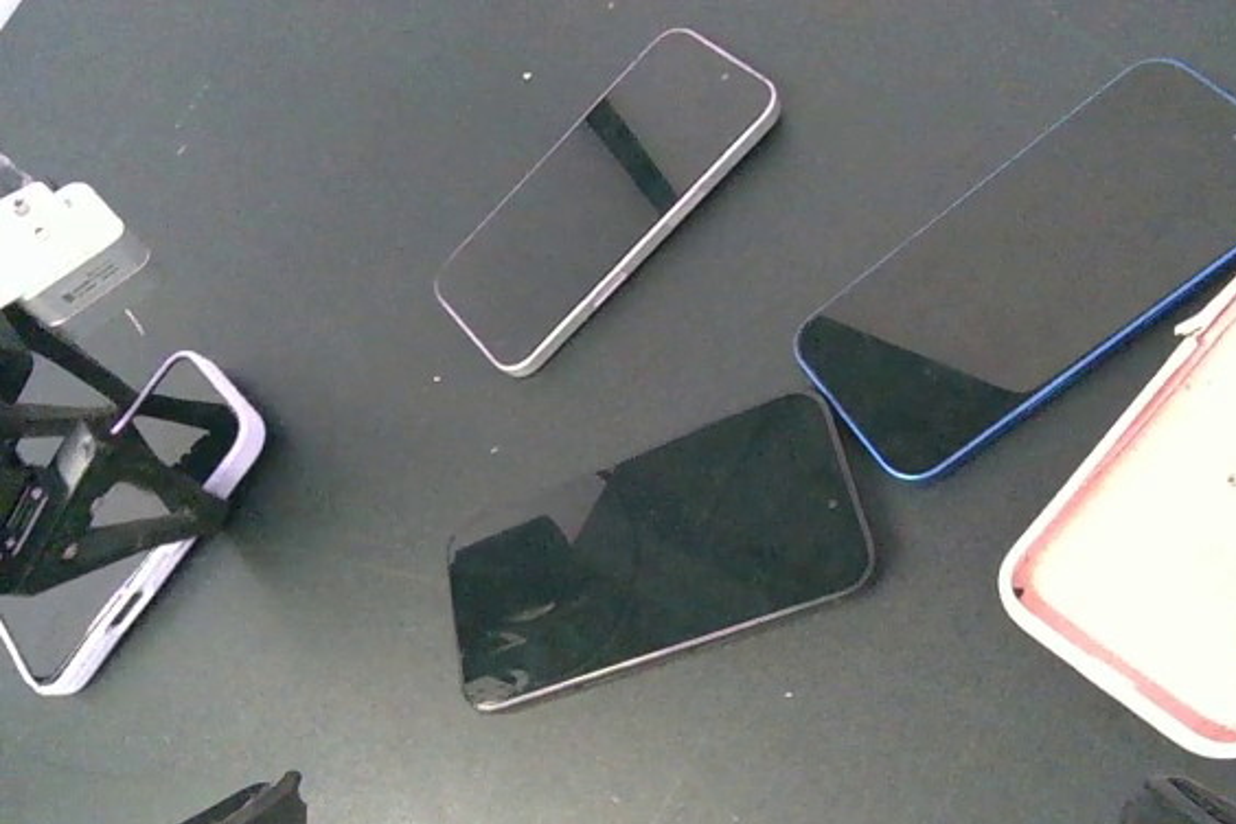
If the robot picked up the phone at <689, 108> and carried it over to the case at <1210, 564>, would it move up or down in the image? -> Down.
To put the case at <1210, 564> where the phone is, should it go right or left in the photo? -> Left.
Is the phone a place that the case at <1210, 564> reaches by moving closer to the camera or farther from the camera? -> Farther.
